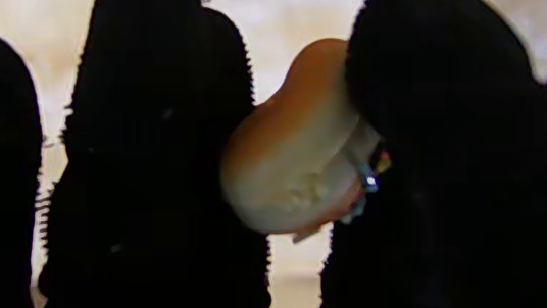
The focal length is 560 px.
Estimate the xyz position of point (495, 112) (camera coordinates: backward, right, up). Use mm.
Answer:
(-70, 27, 5)

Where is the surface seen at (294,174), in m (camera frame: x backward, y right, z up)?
(-0.098, 0.003, -0.004)

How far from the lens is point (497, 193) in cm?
6.6

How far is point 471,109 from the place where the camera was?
0.071 m

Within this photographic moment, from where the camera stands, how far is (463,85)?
0.240ft

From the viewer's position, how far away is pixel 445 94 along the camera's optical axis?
0.074 meters

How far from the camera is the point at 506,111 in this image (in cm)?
7.0

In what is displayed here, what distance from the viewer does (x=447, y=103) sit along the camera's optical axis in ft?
0.241

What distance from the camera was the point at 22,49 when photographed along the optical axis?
18.9 cm

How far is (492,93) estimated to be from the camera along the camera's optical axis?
7.2 cm

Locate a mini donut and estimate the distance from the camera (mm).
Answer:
(295, 148), 97 mm
